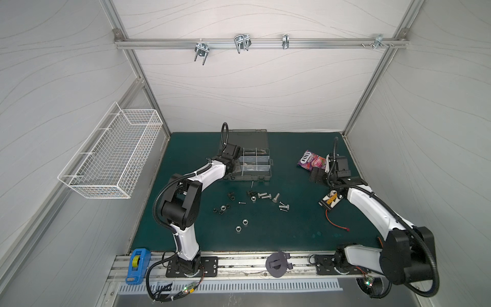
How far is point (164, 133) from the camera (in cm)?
123.8
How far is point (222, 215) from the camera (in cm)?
89.4
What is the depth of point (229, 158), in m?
0.773
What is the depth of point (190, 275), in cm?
71.1
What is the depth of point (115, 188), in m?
0.556
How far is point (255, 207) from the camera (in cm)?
93.3
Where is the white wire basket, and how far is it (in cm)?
(111, 161), 70.3 cm
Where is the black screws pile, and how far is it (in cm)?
(251, 192), 95.6 cm
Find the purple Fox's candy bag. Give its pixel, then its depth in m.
(309, 160), 1.068 m
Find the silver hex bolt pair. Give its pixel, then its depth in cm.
(282, 206), 91.8 cm
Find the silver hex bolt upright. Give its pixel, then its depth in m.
(274, 200), 0.927 m
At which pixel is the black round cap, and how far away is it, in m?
(277, 264), 0.739 m
